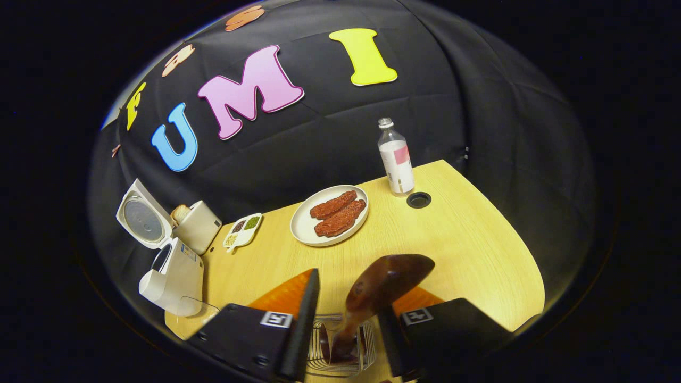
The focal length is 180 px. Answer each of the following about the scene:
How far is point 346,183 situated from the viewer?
639 millimetres

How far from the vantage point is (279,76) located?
391 millimetres

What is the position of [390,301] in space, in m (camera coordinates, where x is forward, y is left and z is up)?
(0.074, -0.027, -0.065)

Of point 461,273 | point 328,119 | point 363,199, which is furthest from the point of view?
point 328,119

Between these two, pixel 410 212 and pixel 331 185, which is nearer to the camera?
pixel 410 212

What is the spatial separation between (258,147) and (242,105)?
0.192 meters

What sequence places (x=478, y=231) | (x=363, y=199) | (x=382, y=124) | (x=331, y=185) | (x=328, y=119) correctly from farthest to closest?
(x=331, y=185) > (x=328, y=119) > (x=363, y=199) > (x=382, y=124) > (x=478, y=231)

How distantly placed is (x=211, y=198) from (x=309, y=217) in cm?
55.1

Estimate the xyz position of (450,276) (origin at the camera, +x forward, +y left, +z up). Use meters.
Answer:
(0.182, -0.156, -0.132)

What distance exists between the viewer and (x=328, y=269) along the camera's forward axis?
0.929 feet

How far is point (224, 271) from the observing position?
0.360 metres

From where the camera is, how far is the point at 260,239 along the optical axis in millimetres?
436

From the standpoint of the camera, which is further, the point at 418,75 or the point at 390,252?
the point at 418,75

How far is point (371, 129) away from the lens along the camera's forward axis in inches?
20.88

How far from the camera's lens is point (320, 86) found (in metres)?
0.433

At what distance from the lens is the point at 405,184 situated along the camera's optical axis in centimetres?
35.6

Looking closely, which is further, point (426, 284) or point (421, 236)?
point (421, 236)

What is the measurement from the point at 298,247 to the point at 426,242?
0.265 m

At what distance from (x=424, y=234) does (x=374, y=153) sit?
1.310 ft

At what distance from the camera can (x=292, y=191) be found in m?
0.642

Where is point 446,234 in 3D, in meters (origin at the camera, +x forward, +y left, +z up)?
(0.245, -0.177, -0.075)

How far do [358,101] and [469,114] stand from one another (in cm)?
46.0

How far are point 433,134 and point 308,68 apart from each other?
0.520 m
